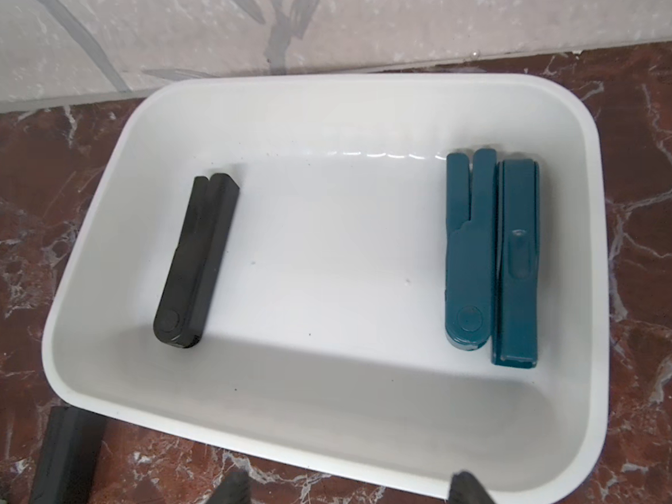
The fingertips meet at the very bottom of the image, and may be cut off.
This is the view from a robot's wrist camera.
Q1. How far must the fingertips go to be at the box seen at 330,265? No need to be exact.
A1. That's about 23 cm.

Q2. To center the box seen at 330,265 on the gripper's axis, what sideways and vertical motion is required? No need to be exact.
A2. You'd move 1 cm left and 5 cm down.

